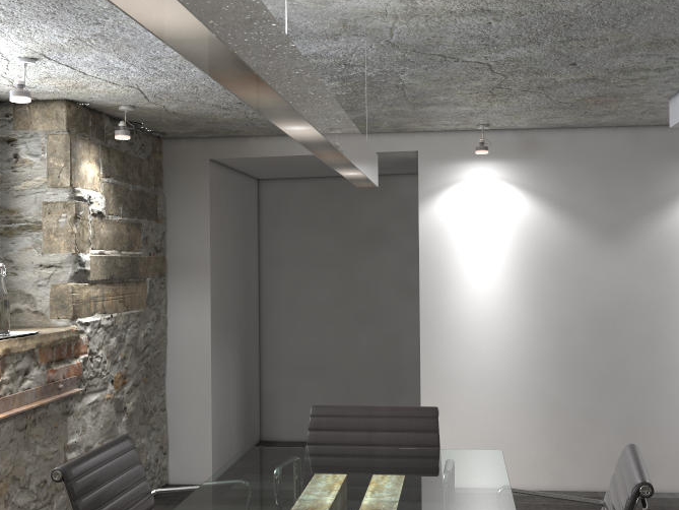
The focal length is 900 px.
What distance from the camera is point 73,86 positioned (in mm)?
4004

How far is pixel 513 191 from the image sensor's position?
535 centimetres

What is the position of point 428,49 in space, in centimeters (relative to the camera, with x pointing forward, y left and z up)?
(334, -33, 76)

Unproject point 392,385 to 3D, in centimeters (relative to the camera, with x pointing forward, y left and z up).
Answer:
(680, -40, -99)

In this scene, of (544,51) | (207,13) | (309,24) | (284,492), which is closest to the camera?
(207,13)

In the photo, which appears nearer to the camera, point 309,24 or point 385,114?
point 309,24

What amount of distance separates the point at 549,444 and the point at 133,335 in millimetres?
2499

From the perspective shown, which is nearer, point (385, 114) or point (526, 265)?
point (385, 114)

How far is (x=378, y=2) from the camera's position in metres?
2.73

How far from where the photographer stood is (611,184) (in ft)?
17.3

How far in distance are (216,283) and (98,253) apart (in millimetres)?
1261

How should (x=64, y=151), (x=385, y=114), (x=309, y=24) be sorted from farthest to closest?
(x=385, y=114)
(x=64, y=151)
(x=309, y=24)

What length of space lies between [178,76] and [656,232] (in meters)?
2.98

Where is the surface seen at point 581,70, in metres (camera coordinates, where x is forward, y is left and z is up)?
(3.71, -1.00, 0.76)

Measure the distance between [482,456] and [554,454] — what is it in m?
2.49

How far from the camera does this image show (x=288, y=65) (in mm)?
1500

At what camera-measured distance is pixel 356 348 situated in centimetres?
684

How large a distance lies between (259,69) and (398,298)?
18.3 feet

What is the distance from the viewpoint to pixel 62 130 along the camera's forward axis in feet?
14.0

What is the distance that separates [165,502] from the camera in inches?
204

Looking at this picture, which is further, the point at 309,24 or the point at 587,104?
the point at 587,104

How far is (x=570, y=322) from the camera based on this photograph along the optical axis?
5.30 meters

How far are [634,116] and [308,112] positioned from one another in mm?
3666
